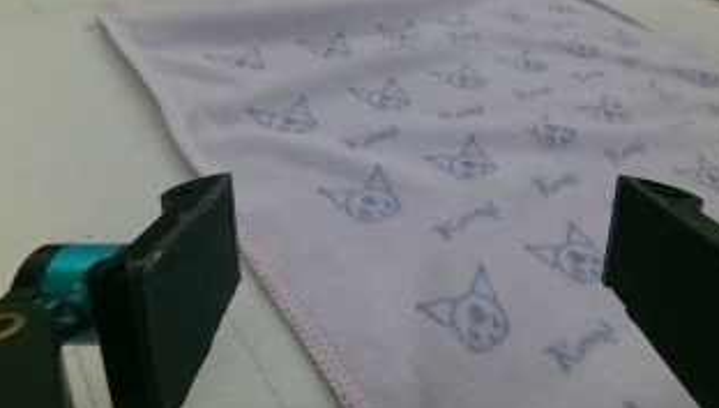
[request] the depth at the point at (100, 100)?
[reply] ~224 mm
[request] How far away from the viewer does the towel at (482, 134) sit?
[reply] ~241 mm
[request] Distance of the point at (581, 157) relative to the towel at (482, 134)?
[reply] ~49 mm
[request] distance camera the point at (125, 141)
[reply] ~205 mm
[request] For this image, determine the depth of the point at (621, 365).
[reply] ~156 mm
